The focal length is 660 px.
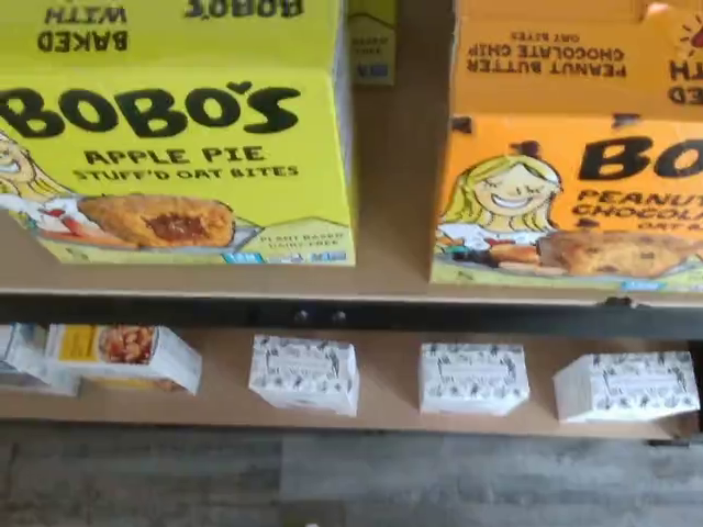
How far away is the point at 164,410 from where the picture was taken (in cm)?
98.3

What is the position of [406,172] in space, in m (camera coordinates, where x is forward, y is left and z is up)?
(0.360, -0.025, 0.056)

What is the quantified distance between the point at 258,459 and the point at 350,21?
0.82 meters

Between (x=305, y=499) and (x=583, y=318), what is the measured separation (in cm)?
73.7

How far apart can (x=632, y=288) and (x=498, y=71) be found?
0.16m

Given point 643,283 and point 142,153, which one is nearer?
point 142,153

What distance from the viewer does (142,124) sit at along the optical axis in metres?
0.23

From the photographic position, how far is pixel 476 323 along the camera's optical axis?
1.232 ft

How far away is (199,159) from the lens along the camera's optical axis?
24.9cm

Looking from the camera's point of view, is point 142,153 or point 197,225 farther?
point 197,225

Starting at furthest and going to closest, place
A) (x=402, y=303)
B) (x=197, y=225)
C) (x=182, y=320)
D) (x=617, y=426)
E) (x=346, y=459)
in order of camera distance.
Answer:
(x=346, y=459) → (x=617, y=426) → (x=182, y=320) → (x=402, y=303) → (x=197, y=225)

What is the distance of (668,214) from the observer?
0.24 metres

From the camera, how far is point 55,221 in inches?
11.81

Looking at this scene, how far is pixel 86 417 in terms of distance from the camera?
987mm

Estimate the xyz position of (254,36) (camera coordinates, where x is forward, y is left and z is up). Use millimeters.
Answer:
(207, 33, 74)

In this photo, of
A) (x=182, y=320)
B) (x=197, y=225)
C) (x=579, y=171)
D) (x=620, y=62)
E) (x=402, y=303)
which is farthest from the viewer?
(x=182, y=320)

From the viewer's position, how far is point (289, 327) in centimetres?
38.9

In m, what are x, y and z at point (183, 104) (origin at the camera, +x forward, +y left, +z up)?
(0.220, 0.058, 0.056)

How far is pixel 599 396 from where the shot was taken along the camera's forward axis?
0.77m

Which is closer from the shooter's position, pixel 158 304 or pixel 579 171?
pixel 579 171

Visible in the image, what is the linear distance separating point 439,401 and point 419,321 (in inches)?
18.28

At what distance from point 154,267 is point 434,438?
74.4cm

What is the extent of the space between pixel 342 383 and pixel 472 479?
32.3 cm
